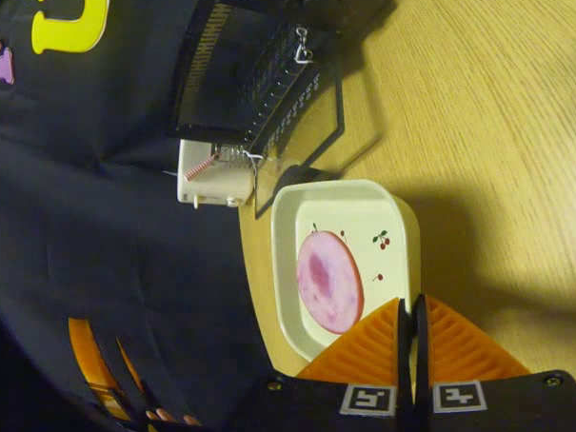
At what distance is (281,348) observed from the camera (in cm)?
54.9

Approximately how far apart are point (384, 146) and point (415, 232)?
13.2 cm

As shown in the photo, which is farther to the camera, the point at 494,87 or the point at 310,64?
the point at 310,64

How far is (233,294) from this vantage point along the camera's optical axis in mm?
1016

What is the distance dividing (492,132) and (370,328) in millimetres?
141

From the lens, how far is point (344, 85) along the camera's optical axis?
11.97 inches

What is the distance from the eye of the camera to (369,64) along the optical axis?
0.851 feet

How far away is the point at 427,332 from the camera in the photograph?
0.102 meters

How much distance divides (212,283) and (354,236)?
3.015 feet

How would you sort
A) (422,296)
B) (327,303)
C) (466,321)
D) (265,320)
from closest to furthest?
(466,321) < (422,296) < (327,303) < (265,320)

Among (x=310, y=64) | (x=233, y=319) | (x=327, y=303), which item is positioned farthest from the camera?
(x=233, y=319)

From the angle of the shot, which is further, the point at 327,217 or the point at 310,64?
the point at 310,64

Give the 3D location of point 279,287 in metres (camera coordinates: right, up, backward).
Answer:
(-0.011, -0.070, -0.262)

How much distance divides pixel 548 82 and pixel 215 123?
1.425 ft

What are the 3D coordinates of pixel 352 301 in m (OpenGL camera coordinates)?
(0.039, -0.064, -0.191)

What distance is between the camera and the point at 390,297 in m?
0.159

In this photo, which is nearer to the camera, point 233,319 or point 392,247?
point 392,247

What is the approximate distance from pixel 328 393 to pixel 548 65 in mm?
197

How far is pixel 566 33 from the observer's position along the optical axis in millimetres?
81

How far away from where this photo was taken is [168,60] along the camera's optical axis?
62.2 cm

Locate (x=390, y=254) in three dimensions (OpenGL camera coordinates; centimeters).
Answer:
(5.5, -2.5, -16.0)

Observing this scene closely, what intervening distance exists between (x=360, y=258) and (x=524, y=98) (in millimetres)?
148

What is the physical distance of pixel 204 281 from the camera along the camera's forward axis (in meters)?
1.016
